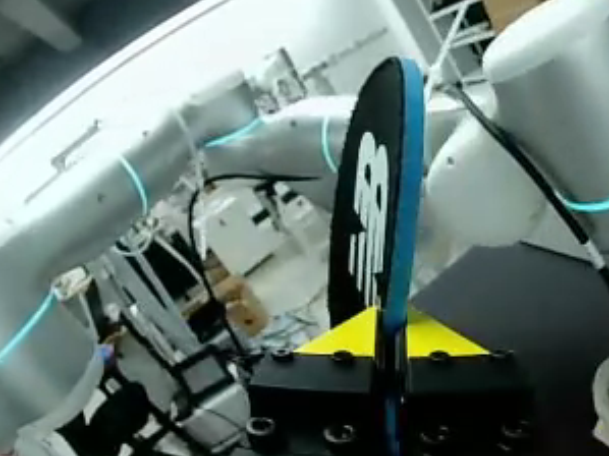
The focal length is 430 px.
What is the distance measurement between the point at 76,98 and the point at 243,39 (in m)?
2.038

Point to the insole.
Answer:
(379,247)

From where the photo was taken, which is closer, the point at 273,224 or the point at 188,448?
the point at 188,448

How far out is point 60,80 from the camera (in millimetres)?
4154

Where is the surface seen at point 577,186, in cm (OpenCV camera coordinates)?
(15.9, -2.0, 21.6)

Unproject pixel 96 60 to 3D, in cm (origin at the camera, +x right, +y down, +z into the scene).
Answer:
(-242.0, -172.5, 419.2)

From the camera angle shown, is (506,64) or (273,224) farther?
(273,224)

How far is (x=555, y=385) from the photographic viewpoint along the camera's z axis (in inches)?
19.31

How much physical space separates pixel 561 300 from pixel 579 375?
0.162m

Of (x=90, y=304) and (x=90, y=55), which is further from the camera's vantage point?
(x=90, y=55)

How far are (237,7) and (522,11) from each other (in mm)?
3040

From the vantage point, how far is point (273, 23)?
14.499ft

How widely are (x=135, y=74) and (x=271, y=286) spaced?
9.003 ft

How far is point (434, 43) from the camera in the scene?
474.4 cm

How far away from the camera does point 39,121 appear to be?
4.170 meters

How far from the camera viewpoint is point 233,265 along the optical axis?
388.8 centimetres

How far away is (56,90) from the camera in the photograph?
13.687 ft

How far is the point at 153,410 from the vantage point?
5.865ft
